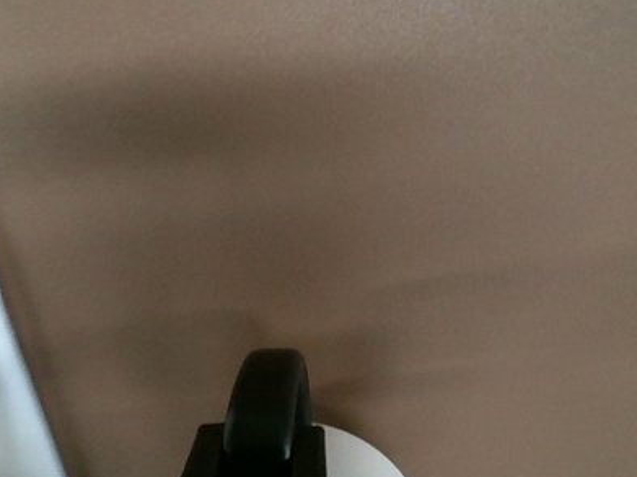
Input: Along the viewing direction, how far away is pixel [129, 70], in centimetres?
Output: It's 19.6 centimetres away.
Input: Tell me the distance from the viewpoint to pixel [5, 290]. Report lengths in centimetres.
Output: That's 22.0 centimetres.
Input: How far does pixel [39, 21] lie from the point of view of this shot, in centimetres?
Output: It's about 19.2 centimetres away.
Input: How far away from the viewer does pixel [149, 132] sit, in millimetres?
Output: The camera is 202 millimetres from pixel [149, 132].
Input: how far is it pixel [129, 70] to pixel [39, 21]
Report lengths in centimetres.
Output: About 3.1 centimetres, straight-line.
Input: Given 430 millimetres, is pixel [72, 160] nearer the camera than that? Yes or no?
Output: Yes
